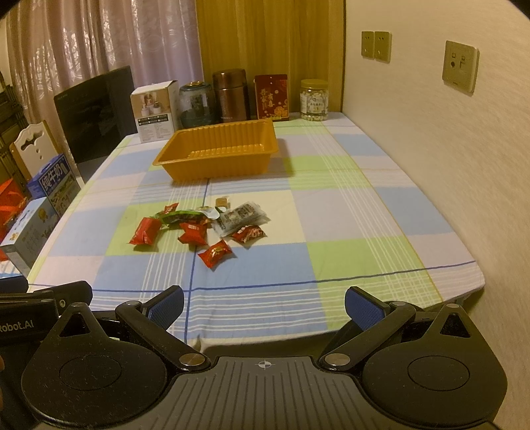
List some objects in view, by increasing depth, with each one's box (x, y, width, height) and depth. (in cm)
red snack packet: [198, 239, 34, 30], 34.8 cm
red snack packet: [178, 223, 29, 22], 37.3 cm
red snack packet: [129, 217, 33, 28], 38.0 cm
red snack packet: [231, 225, 34, 19], 38.1 cm
clear plastic snack packet: [212, 201, 54, 36], 39.2 cm
green snack packet: [156, 210, 51, 14], 40.3 cm
orange plastic basket: [153, 119, 125, 63], 64.2 cm
white cardboard box: [131, 81, 48, 62], 66.2 cm
brown metal canister: [213, 69, 37, 53], 68.3 cm
glass jar: [179, 81, 39, 47], 70.3 cm
dark red box: [254, 74, 35, 47], 70.8 cm
glass jar: [300, 79, 29, 42], 71.7 cm
black monitor: [54, 66, 83, 98], 79.0 cm

